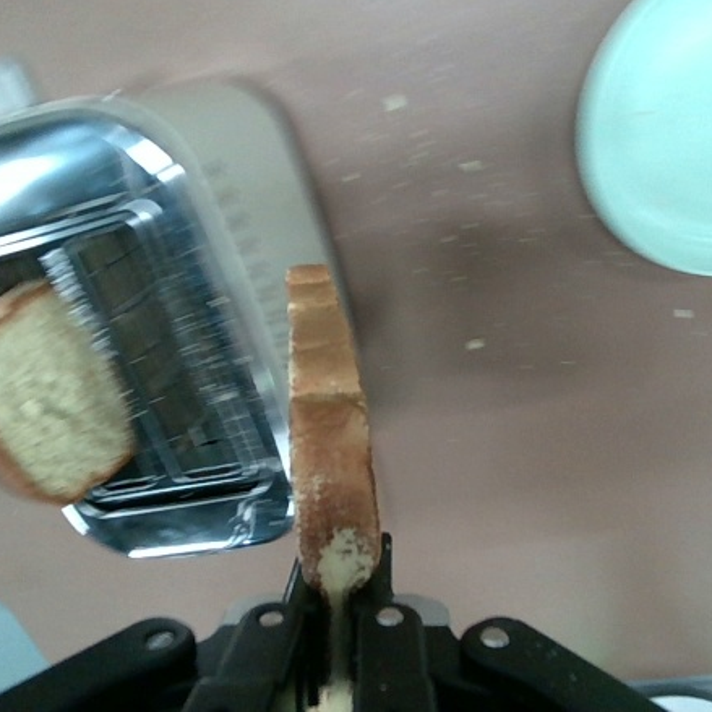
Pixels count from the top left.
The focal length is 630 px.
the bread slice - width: 1.6 centimetres
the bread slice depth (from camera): 12.4 centimetres
